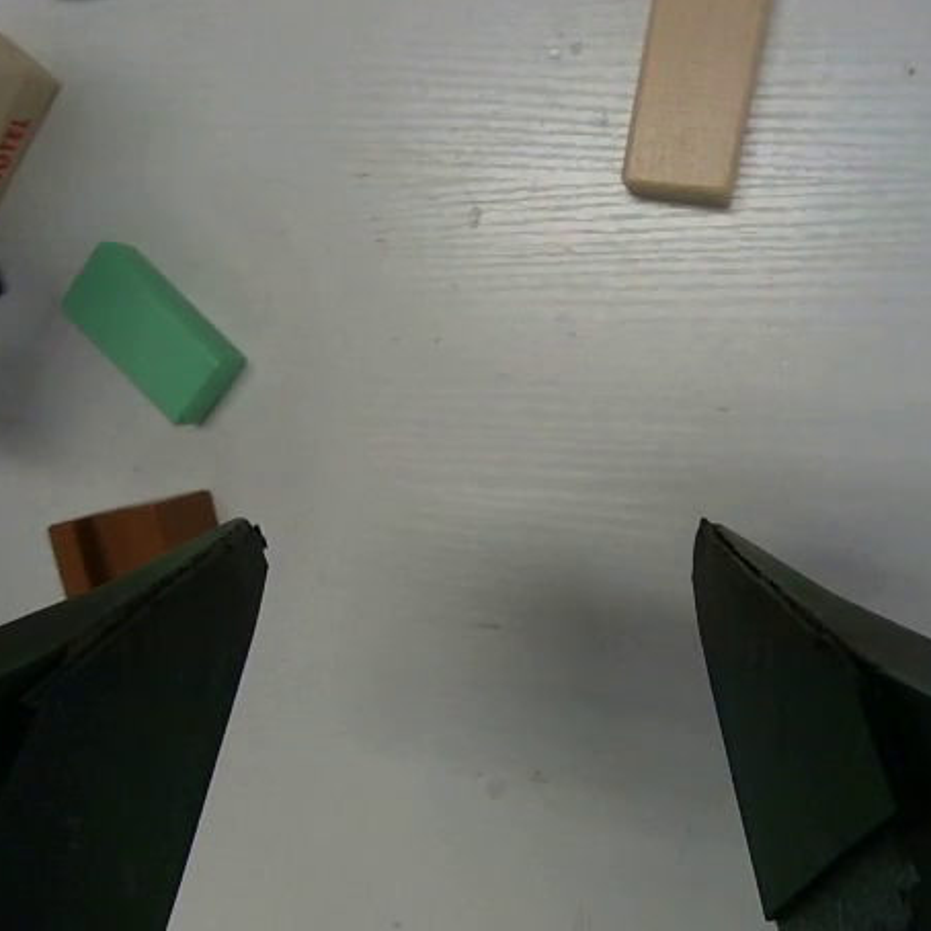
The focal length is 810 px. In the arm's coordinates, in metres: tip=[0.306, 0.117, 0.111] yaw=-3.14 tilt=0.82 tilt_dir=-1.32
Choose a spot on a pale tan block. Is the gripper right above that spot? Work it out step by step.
Pale tan block: at (708, 17)
Going straight down, the gripper lands at: (575, 474)
Error right in the picture ≈ 0.037 m
Error up in the picture ≈ 0.123 m
Picture right, in the arm's axes = (cos(yaw), sin(yaw)) = (cos(-3.14), sin(-3.14)) = (-1.000, -0.002)
Picture up, in the arm's axes = (-sin(yaw), cos(yaw)) = (0.002, -1.000)
Move = error right × picture right + error up × picture up = 0.037 × (-1.000, -0.002) + 0.123 × (0.002, -1.000) = (-0.037, -0.123) m
New position = tip + move = (0.306, 0.117) + (-0.037, -0.123) = (0.269, -0.006) m
Length of the move = √((-0.037)² + (-0.123)²) = 0.128 m
Lined up (within 0.02 m)? 0.128 ≥ 0.02, so no
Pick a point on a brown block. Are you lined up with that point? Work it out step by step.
Brown block: at (107, 546)
Going straight down, the gripper lands at: (575, 474)
Error right in the picture ≈ -0.153 m
Error up in the picture ≈ -0.028 m
Picture right, in the arm's axes = (cos(yaw), sin(yaw)) = (cos(-3.14), sin(-3.14)) = (-1.000, -0.002)
Picture up, in the arm's axes = (-sin(yaw), cos(yaw)) = (0.002, -1.000)
Move = error right × picture right + error up × picture up = -0.153 × (-1.000, -0.002) + (-0.028) × (0.002, -1.000) = (0.153, 0.028) m
New position = tip + move = (0.306, 0.117) + (0.153, 0.028) = (0.459, 0.145) m
Length of the move = √(0.153² + 0.028²) = 0.156 m
Lined up (within 0.02 m)? 0.156 ≥ 0.02, so no
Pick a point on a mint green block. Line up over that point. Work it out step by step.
Mint green block: at (138, 320)
Going straight down, the gripper lands at: (575, 474)
Error right in the picture ≈ -0.142 m
Error up in the picture ≈ 0.047 m
Picture right, in the arm's axes = (cos(yaw), sin(yaw)) = (cos(-3.14), sin(-3.14)) = (-1.000, -0.002)
Picture up, in the arm's axes = (-sin(yaw), cos(yaw)) = (0.002, -1.000)
Move = error right × picture right + error up × picture up = -0.142 × (-1.000, -0.002) + 0.047 × (0.002, -1.000) = (0.142, -0.047) m
New position = tip + move = (0.306, 0.117) + (0.142, -0.047) = (0.448, 0.070) m
Length of the move = √(0.142² + (-0.047)²) = 0.150 m
Already lined up (within 0.02 m)? 0.150 ≥ 0.02, so no
